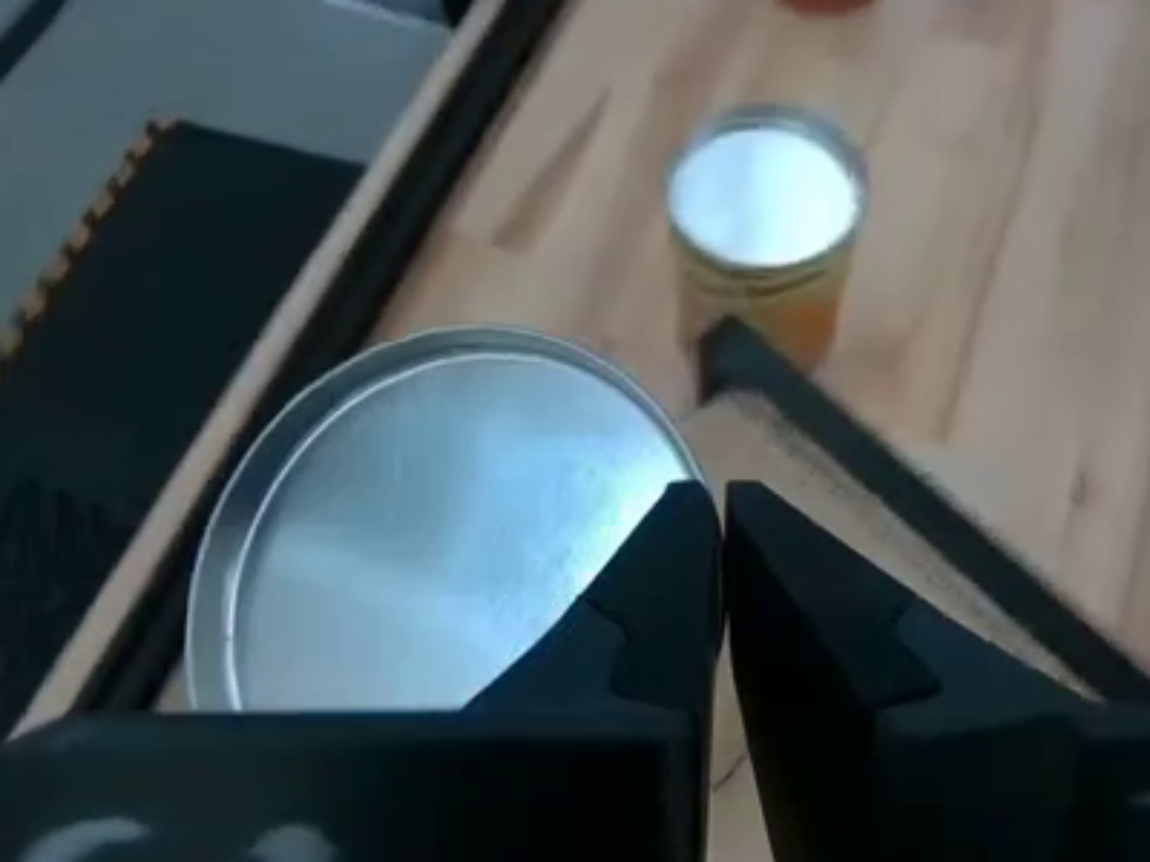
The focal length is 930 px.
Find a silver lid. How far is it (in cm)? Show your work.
Position in the image: (766, 191)
Endpoints: (668, 188), (863, 188)
Span in the image = 863 - 668 = 195 px
True span ~ 6.6 cm
Distance = focal length * true span / span in the image = 930 * 6.6 / 195 = 31.5 cm
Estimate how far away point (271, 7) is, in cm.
169.6
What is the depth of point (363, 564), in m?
0.125
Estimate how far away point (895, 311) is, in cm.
40.1
